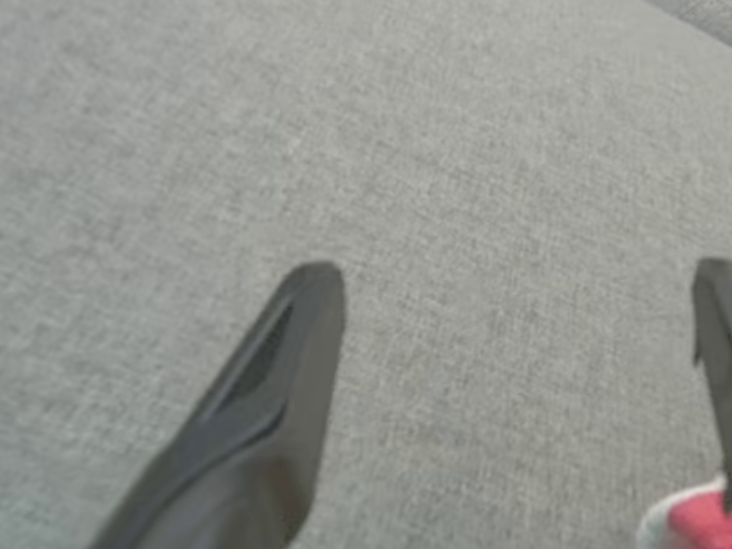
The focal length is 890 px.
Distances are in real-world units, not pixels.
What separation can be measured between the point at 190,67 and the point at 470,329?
0.279ft

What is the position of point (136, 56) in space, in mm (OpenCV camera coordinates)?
(-48, -47, 195)

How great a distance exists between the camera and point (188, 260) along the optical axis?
0.534 ft

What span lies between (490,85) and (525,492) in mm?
122

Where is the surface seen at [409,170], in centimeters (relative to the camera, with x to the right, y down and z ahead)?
(1.0, -2.3, 19.8)

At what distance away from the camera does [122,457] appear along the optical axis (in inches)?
5.40

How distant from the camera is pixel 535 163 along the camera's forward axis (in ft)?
0.709

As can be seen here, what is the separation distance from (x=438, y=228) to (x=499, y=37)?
3.80 inches

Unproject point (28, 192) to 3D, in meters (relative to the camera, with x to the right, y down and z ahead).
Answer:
(-0.057, -0.015, 0.163)

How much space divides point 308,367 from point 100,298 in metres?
0.071

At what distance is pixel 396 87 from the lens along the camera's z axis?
22.0 centimetres

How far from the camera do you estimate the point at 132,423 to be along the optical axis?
14.1 cm

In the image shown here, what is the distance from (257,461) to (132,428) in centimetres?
6.5

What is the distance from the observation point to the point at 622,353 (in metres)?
0.181

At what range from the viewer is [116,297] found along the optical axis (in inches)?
6.07

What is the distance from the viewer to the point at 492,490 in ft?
0.494

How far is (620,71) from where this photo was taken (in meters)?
0.275

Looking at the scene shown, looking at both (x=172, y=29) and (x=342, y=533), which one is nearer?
(x=342, y=533)

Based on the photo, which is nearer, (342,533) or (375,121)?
(342,533)

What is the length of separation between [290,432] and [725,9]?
52.3 cm

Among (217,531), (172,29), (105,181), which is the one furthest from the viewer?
(172,29)

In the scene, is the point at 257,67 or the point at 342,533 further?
the point at 257,67

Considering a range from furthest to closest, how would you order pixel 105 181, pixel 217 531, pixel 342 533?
1. pixel 105 181
2. pixel 342 533
3. pixel 217 531
